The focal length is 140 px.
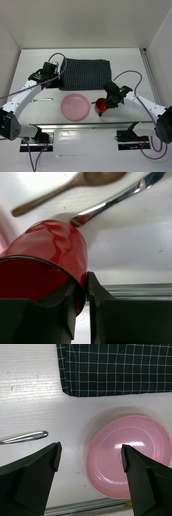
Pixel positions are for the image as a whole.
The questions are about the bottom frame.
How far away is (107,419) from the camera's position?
29.3cm

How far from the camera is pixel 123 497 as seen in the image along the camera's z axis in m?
0.322

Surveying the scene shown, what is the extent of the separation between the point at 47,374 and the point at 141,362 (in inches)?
7.00

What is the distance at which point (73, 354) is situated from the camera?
24.4cm

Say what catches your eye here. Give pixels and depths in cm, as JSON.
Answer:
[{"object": "pink plate", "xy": [113, 460], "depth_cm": 31.8}]

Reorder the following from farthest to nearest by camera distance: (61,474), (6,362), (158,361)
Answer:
1. (61,474)
2. (158,361)
3. (6,362)

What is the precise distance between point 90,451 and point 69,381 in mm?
142

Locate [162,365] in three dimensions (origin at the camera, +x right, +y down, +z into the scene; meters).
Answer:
(0.152, -0.127, 0.268)

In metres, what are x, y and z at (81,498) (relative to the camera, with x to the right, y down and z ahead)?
(-0.011, 0.166, 0.341)

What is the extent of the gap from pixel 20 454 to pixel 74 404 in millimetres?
149

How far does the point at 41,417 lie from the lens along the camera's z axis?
10.88 inches

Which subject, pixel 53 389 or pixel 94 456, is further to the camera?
pixel 94 456

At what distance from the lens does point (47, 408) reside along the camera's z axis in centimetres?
27.3

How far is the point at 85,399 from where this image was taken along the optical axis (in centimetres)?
27.6

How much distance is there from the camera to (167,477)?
6.1 cm

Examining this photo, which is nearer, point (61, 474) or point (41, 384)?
point (41, 384)

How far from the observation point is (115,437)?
0.990ft

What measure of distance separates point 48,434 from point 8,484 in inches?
8.68
